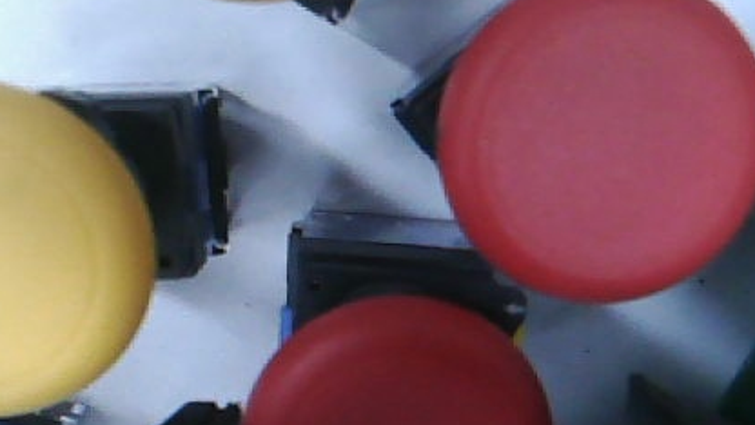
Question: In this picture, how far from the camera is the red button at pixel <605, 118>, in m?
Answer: 0.099m

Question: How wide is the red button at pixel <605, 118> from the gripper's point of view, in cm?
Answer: 3.7cm

